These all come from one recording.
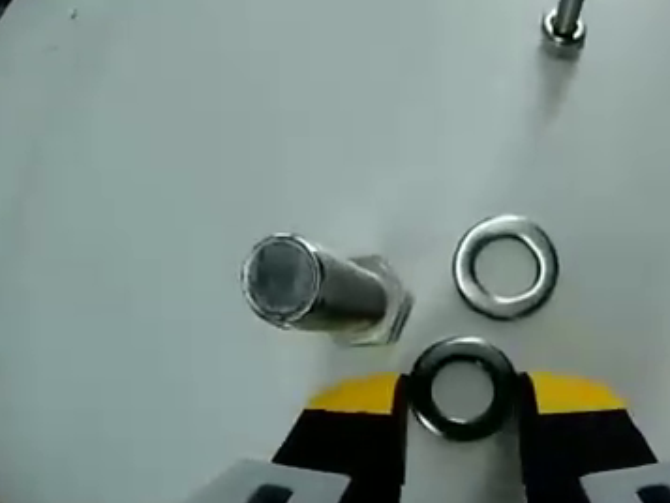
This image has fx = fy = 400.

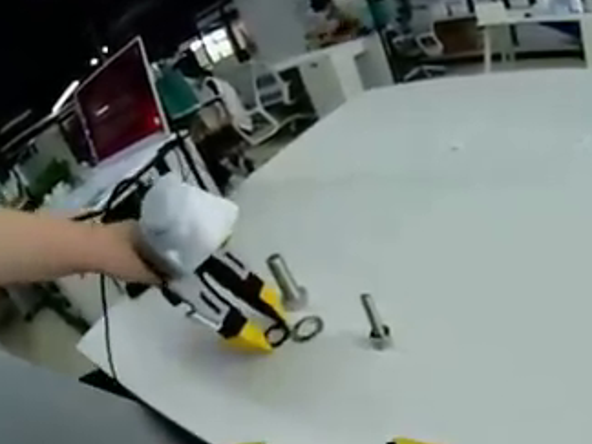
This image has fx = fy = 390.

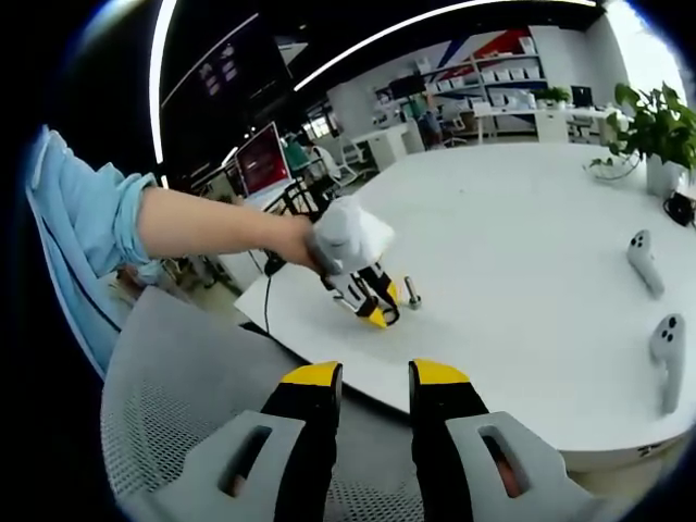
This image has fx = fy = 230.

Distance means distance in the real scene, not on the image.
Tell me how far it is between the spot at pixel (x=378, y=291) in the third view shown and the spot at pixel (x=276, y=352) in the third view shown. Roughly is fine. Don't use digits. Twenty-two centimetres
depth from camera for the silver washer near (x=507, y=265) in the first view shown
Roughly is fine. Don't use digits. Thirteen centimetres
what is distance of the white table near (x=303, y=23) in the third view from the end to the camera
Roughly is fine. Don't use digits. Eighteen centimetres
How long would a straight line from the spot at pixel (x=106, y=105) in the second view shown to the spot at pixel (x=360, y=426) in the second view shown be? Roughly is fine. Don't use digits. Ninety-three centimetres
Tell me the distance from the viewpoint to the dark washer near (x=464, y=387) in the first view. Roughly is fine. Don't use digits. Thirteen centimetres
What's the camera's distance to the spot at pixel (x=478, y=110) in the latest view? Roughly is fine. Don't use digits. Two hundred nine centimetres
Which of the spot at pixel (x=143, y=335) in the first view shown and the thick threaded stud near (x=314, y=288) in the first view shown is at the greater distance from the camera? The spot at pixel (x=143, y=335) in the first view shown
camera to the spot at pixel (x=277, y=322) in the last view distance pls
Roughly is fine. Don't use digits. Forty-six centimetres
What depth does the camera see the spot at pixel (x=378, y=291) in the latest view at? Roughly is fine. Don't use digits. Thirty-four centimetres
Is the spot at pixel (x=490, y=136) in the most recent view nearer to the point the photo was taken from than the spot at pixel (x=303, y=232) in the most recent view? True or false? False
